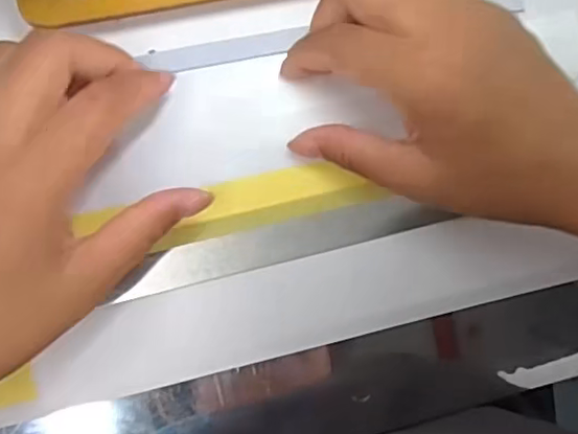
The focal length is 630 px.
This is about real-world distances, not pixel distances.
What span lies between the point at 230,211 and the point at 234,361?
7.2 cm

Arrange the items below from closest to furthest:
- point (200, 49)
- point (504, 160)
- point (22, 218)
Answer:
point (22, 218) → point (504, 160) → point (200, 49)

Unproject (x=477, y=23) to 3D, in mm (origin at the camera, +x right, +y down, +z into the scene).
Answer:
(74, -75, 243)

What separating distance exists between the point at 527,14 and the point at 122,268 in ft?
0.758

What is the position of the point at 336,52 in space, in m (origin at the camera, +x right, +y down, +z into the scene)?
(0.020, -0.067, 0.257)

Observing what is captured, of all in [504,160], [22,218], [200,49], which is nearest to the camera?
[22,218]

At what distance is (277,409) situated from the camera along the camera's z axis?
36.8 cm

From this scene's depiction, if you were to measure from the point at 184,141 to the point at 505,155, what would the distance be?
0.147 metres

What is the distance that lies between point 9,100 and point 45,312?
2.97 inches

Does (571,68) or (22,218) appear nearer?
(22,218)

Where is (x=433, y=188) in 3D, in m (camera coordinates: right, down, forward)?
(0.061, -0.012, 0.260)

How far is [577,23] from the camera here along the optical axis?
1.032 feet

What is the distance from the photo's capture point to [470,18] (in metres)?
0.244

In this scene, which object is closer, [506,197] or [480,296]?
[506,197]

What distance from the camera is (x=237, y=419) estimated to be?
1.200 feet

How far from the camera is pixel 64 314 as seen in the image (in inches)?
9.45

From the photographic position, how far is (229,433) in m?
0.351

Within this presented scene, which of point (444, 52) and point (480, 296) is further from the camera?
point (480, 296)

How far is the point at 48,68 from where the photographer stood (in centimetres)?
23.5

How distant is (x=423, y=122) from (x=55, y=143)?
135 millimetres

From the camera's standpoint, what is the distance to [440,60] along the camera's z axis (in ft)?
0.777

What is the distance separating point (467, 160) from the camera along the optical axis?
24.5cm

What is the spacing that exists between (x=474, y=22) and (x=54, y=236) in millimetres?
176
